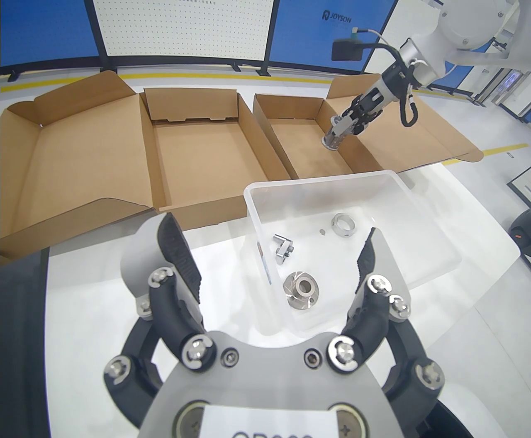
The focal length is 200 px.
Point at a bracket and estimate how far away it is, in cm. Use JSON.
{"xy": [281, 248], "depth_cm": 33.3}
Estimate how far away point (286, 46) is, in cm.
175.9
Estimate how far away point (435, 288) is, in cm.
36.3
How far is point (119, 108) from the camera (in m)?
0.372
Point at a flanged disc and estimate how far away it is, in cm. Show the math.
Location: (300, 290)
Opposite edges: (295, 272), (307, 308)
Span in the image = √((307 - 295)² + (308 - 272)²) = 38 px
Physical span ≈ 5.6 cm
Depth = focal length × physical span / span in the image = 200 × 5.6 / 38 = 29.5 cm
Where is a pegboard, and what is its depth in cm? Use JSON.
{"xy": [181, 25], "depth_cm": 144.3}
